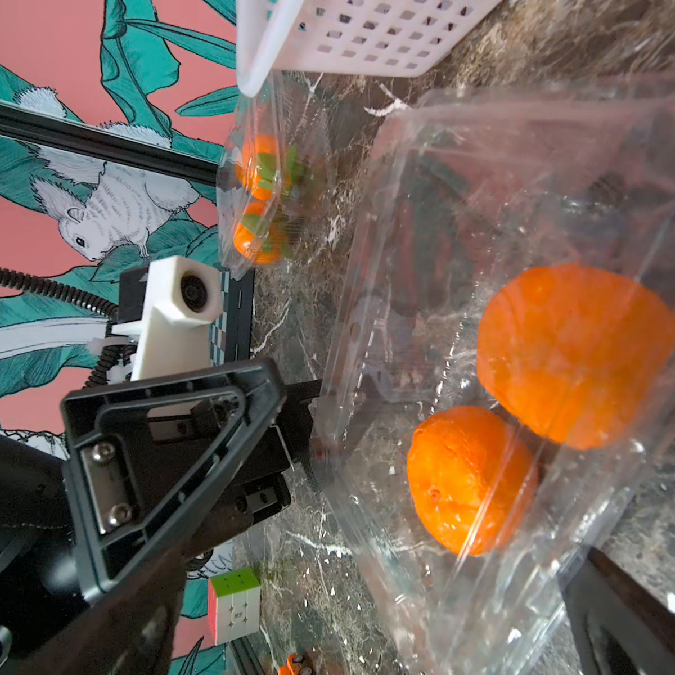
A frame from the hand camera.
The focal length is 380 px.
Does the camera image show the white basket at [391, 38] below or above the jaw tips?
above

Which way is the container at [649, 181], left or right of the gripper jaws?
right

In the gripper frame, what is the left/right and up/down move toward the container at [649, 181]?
right: 97 millimeters, up: 77 millimeters

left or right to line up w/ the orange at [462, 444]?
right

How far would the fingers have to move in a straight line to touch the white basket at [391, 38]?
approximately 218 millimeters

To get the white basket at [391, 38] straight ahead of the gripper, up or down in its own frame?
up

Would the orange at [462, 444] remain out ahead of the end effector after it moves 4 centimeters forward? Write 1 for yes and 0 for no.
1

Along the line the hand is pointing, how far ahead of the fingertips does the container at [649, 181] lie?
approximately 83 millimeters

